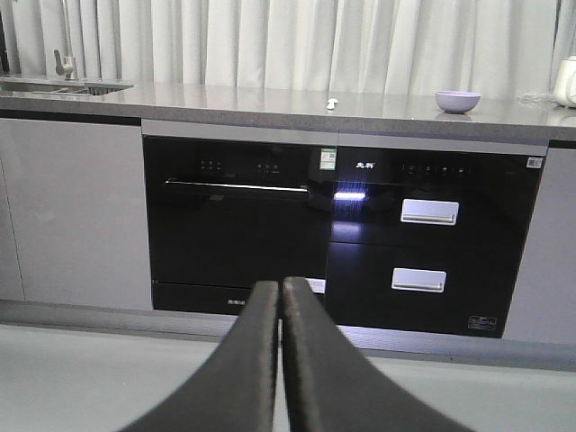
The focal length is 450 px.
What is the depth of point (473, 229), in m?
1.343
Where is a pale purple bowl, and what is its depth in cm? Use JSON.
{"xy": [454, 103], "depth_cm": 136.2}
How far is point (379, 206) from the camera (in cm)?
133.8
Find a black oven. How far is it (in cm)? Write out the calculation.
Position in the image: (238, 211)
Opposite edges: (148, 223), (330, 231)
Span in the image = √((330 − 148)² + (231 − 223)²) = 182 px
True span ≈ 57.1 cm
Depth = focal length × true span ÷ span in the image = 450 × 57.1 ÷ 182 = 141.2 cm
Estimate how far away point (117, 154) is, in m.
1.352
